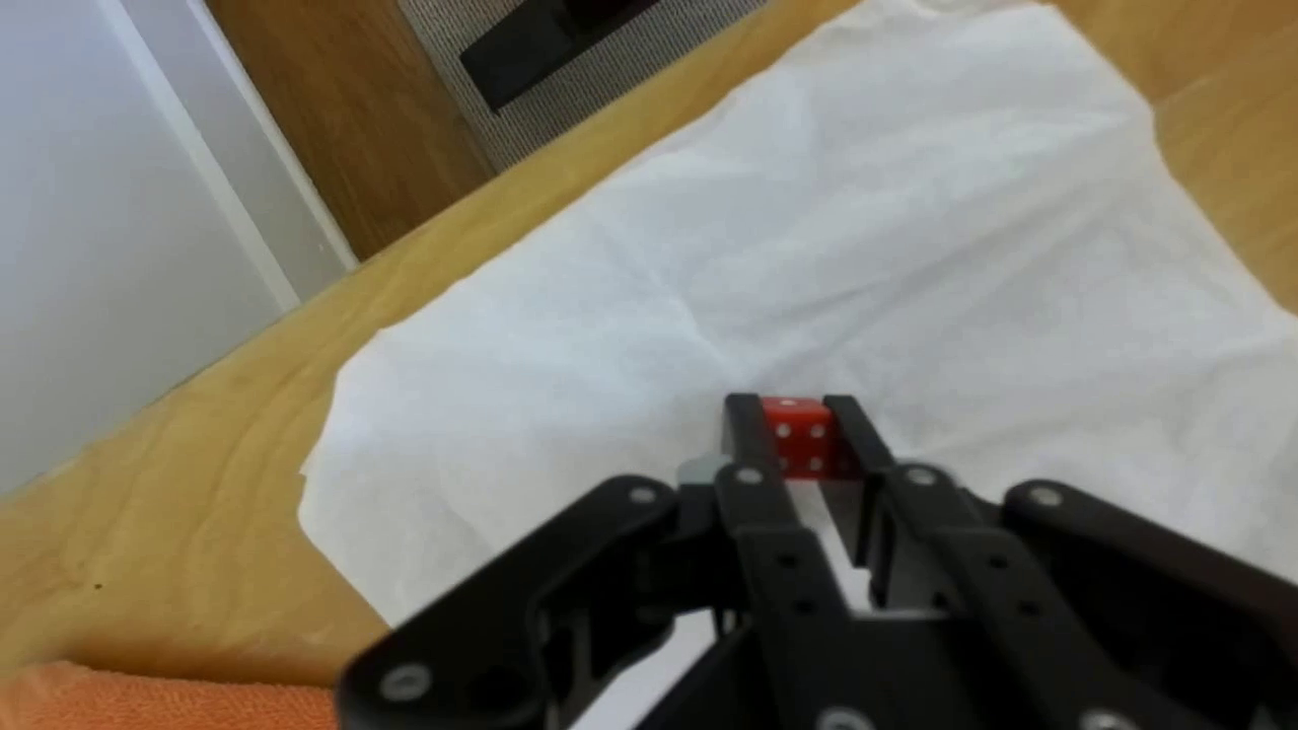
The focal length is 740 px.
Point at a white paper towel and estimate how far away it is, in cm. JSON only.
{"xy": [913, 236], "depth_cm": 16.8}
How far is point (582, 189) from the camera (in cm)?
18.0
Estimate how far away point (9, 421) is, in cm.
46.4
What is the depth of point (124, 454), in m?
0.197
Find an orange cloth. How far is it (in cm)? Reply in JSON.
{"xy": [61, 696], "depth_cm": 18.8}
